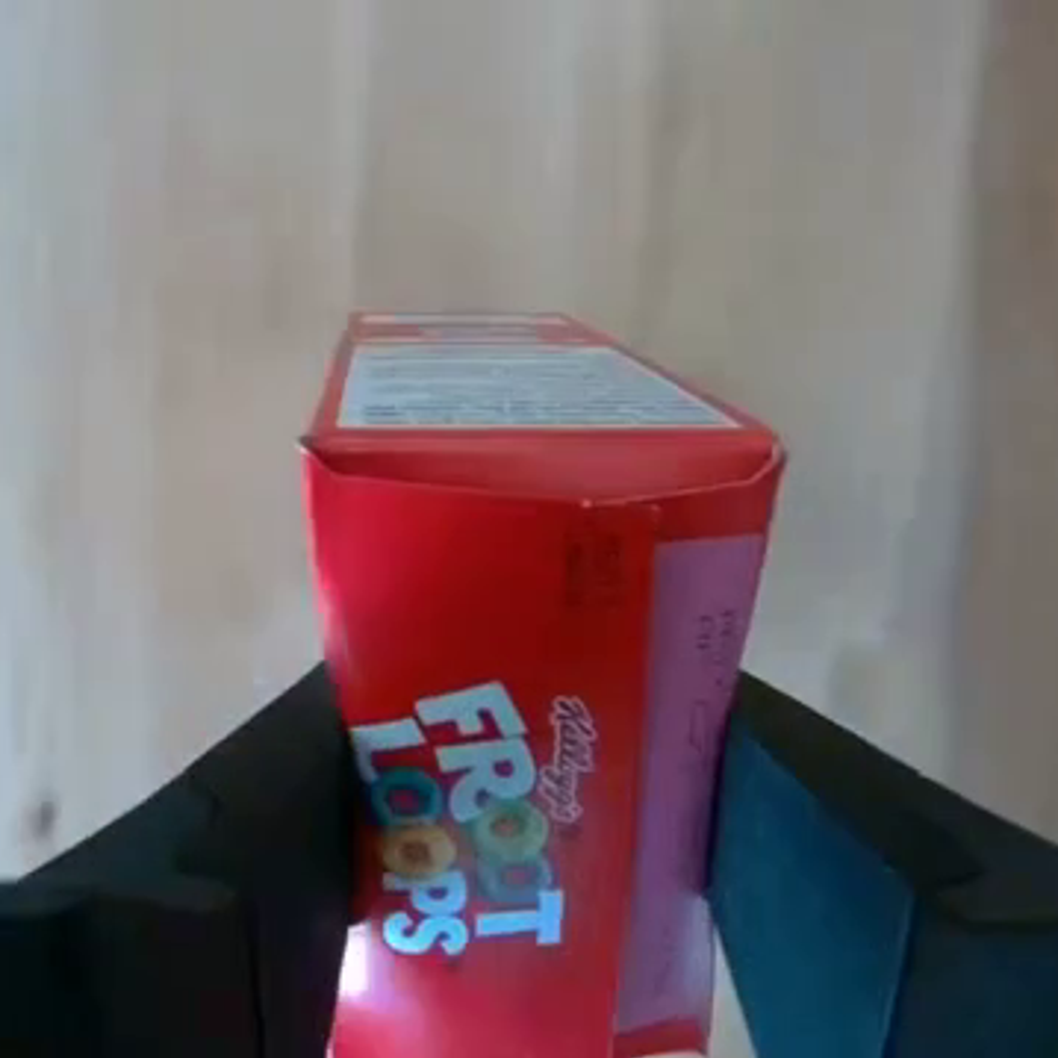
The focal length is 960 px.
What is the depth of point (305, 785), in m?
0.072
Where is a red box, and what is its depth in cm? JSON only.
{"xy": [543, 490], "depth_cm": 7.6}
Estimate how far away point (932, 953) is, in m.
0.058
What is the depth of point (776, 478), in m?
0.080
